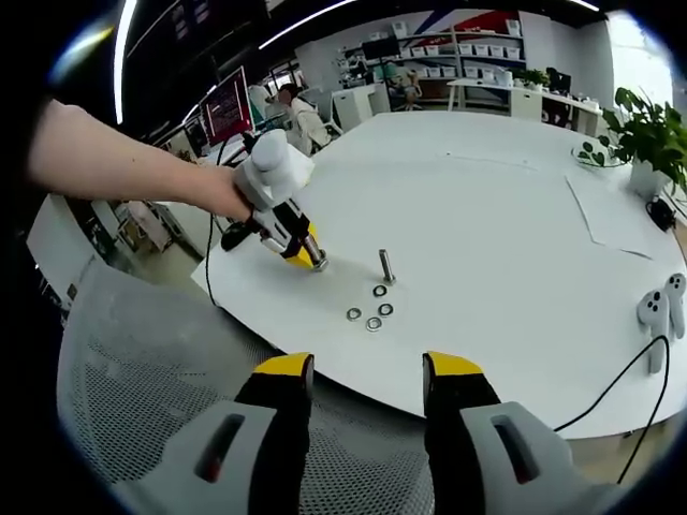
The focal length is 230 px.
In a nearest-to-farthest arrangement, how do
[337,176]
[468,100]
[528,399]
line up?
[528,399]
[337,176]
[468,100]

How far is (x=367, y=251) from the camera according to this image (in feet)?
1.20

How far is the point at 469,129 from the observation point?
66.9 cm

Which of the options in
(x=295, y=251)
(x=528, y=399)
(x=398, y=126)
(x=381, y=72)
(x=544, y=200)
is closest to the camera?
(x=528, y=399)

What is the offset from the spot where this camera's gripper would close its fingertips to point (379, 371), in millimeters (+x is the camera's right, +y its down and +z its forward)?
(12, 75, 104)

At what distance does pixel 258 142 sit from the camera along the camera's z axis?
0.630 ft

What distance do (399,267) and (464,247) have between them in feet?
0.35

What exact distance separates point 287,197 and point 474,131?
74.6 centimetres

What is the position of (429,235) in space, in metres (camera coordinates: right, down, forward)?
(0.115, -0.034, 0.355)

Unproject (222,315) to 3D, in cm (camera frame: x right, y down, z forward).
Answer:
(-24.9, 11.0, 35.2)

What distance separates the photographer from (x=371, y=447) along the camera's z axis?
6.64 inches

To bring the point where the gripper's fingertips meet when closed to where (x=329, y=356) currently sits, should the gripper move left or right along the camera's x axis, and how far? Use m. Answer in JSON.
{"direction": "left", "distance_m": 0.048}

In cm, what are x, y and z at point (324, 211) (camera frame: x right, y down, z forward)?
(-7.3, -9.6, 48.0)

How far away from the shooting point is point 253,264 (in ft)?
1.39

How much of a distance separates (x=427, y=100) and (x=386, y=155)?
496.3cm

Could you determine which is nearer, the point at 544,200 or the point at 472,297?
the point at 472,297

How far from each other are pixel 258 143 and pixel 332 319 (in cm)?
23.3

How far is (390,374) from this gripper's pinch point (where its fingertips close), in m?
0.13

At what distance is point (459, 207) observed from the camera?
0.39m

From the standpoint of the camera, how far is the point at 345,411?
208 mm

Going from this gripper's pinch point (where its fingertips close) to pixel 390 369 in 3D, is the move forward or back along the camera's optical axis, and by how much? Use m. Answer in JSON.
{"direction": "forward", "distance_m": 0.102}

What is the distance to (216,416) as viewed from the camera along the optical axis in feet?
0.16

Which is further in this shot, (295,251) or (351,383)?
(295,251)

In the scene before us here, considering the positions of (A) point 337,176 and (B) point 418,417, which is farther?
(A) point 337,176

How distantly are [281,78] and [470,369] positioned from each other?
19.021 feet

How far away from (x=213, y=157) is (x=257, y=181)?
0.64 m

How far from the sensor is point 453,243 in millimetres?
331
